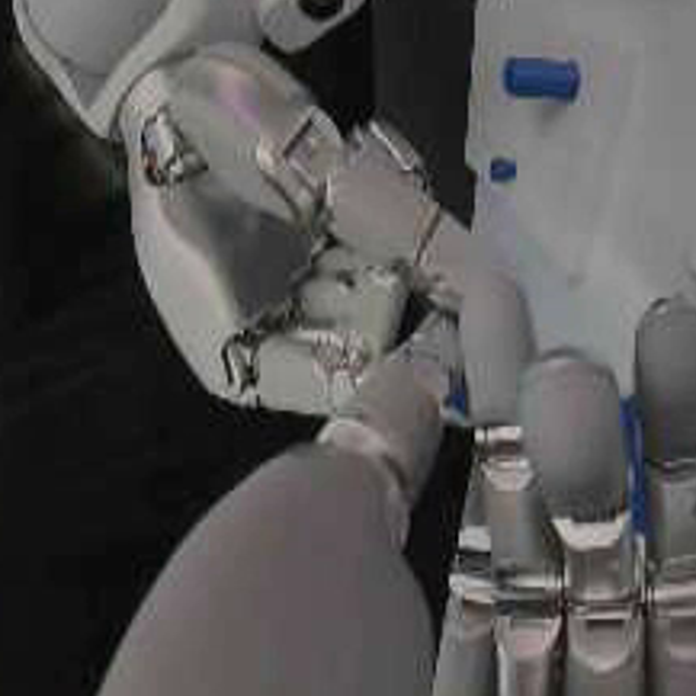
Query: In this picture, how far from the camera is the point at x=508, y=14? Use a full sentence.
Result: The camera sees the point at x=508, y=14 at a depth of 24.0cm.
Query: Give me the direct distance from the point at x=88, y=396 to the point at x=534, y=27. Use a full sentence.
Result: The actual distance between the point at x=88, y=396 and the point at x=534, y=27 is close to 112.0cm.
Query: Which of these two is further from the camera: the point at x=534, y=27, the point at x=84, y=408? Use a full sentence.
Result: Of the point at x=534, y=27 and the point at x=84, y=408, the more remote from the camera is the point at x=84, y=408.
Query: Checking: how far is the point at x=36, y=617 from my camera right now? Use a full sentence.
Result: The z-distance from the camera to the point at x=36, y=617 is 71.1cm.
